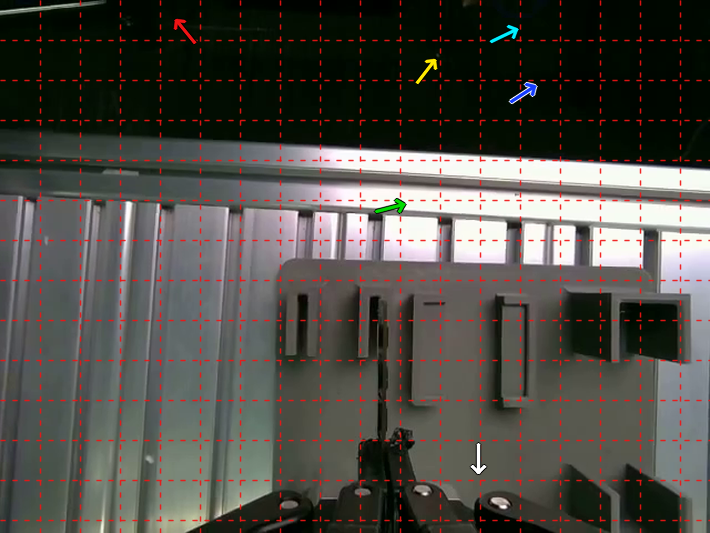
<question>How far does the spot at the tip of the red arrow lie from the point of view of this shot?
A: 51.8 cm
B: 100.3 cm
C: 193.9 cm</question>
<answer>B</answer>
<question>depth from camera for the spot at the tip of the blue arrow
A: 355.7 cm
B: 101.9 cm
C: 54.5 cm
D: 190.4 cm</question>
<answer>B</answer>
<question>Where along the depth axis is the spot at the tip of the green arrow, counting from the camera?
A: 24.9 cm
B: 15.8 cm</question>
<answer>A</answer>
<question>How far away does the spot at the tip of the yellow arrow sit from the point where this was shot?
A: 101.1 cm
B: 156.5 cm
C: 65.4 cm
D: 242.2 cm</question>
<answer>A</answer>
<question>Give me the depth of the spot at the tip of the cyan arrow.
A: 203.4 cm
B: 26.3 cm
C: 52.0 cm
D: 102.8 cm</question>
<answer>D</answer>
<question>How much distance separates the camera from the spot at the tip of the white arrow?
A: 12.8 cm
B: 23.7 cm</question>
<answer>B</answer>
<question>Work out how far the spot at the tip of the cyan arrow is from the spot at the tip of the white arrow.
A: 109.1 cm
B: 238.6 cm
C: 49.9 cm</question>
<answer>A</answer>
